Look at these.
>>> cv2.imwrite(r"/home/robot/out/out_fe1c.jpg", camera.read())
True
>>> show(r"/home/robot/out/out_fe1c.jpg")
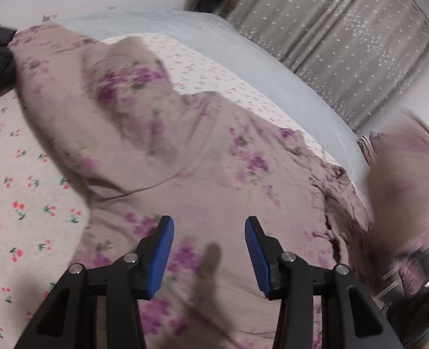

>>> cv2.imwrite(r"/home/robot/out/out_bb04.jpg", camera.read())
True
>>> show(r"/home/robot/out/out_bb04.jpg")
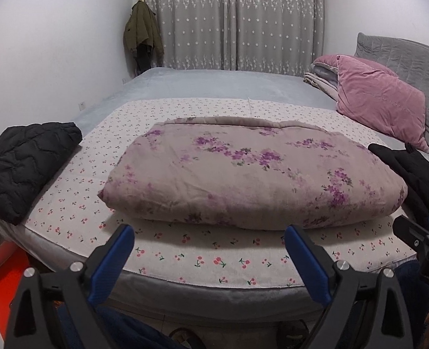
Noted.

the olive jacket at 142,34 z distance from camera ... 168.8cm.
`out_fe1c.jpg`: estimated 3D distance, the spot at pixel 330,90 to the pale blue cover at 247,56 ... 162.1cm.
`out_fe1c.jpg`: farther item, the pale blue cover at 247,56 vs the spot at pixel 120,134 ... The pale blue cover at 247,56.
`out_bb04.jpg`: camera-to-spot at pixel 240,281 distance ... 21.9cm.
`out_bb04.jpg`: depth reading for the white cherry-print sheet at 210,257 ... 25.1cm.
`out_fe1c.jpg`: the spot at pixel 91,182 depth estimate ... 12.7cm.
